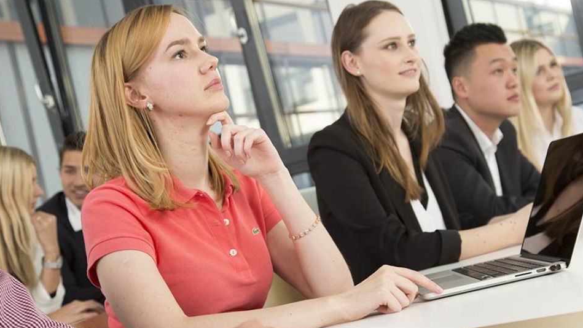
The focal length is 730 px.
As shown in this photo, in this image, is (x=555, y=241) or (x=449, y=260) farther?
(x=449, y=260)

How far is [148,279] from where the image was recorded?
1391 millimetres

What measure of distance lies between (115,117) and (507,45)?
2458mm

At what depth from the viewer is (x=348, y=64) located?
2.64 meters

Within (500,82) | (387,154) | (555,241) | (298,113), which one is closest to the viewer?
(555,241)

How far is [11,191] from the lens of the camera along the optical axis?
3.70 m

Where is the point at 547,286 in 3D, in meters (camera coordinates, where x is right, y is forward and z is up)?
(0.44, 1.24, -0.21)

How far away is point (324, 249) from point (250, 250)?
0.57ft

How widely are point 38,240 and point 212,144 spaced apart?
2360 millimetres

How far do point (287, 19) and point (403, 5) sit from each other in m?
0.79

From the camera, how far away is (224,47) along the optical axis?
4593mm

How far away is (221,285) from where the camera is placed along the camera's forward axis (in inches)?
61.8

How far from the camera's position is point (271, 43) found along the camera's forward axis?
14.8ft

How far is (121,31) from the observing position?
172 centimetres

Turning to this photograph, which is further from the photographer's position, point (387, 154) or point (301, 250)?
point (387, 154)

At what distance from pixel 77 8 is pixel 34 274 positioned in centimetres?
240

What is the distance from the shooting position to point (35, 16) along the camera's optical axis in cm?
543

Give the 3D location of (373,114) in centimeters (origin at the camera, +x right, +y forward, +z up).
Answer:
(28, 248, 17)

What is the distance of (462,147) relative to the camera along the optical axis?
9.77ft

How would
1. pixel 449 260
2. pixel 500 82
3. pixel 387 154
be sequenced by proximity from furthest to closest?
pixel 500 82 > pixel 387 154 > pixel 449 260

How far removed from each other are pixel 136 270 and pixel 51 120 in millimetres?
4369

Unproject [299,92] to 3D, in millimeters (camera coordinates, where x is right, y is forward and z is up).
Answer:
(49, 4518, 440)

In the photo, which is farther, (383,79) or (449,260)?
(383,79)
